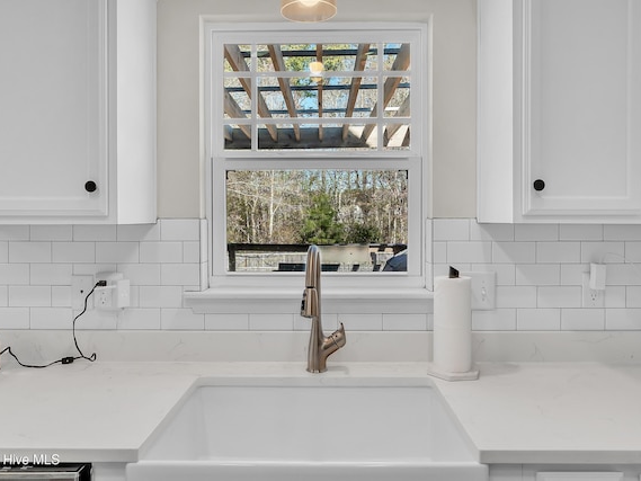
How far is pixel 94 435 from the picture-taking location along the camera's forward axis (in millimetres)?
1195

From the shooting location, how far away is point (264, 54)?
1938 millimetres

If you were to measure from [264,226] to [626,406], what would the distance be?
129 cm

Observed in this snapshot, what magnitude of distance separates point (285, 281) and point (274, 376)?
40 cm

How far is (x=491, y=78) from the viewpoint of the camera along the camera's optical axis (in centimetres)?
168

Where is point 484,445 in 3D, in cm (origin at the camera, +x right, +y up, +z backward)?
(37, -46, -115)

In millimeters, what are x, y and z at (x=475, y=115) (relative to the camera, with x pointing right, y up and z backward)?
(550, 443, -1810)

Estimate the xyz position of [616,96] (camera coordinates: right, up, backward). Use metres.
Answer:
(0.87, 0.42, -1.51)

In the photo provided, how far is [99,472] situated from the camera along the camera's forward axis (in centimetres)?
115

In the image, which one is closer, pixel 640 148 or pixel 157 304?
pixel 640 148

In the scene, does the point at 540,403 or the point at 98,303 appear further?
the point at 98,303

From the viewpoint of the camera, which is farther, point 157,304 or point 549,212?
point 157,304

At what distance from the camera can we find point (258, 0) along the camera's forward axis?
1.81 meters

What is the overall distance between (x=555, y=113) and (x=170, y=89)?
1.28 meters

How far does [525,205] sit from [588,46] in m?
0.50

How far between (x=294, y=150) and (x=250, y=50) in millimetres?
419

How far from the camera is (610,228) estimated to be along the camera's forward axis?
1798 millimetres

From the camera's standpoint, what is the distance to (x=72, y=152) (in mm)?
1513

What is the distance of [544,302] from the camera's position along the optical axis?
1.82 metres

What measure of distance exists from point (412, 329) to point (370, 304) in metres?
0.18

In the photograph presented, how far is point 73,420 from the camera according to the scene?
1283 mm
